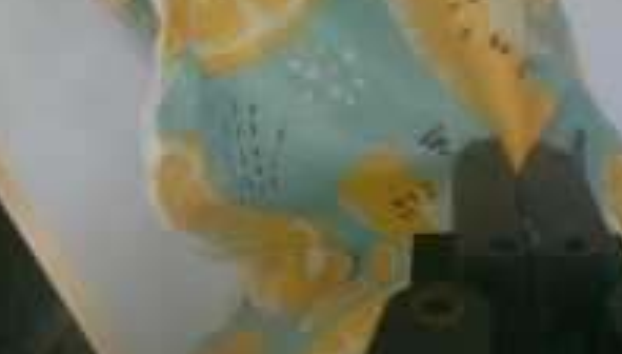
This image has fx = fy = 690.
The depth of point (x=418, y=80) is 12 centimeters.
Between point (x=528, y=165) and point (x=99, y=305), the greater distance from the camera belongs to point (x=99, y=305).
By my estimate, point (x=550, y=330) is 8 centimeters from the camera.
